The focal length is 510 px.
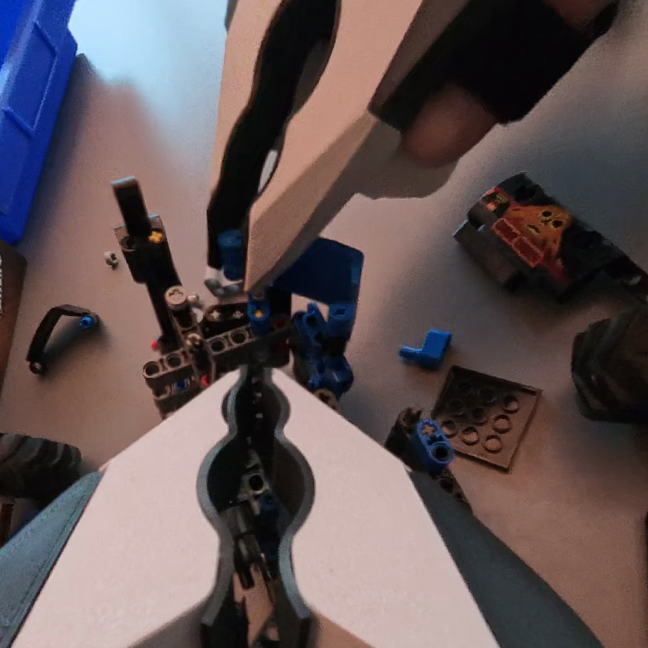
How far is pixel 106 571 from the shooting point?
0.066m

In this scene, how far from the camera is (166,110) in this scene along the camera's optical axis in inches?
13.68

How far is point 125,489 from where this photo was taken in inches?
3.27

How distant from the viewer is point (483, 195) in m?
0.243

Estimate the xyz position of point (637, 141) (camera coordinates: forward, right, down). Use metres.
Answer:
(0.235, 0.119, -0.066)

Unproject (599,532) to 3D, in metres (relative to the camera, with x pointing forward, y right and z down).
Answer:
(0.162, 0.086, 0.067)

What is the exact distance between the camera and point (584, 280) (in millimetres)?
192

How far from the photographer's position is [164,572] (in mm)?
67

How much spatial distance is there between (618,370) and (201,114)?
0.279 metres

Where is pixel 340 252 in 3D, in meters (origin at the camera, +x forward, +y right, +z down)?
(0.172, 0.004, -0.020)

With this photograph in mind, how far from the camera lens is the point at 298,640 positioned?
0.063 meters

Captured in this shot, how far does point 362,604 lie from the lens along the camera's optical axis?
6.5 cm

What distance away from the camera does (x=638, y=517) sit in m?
0.162
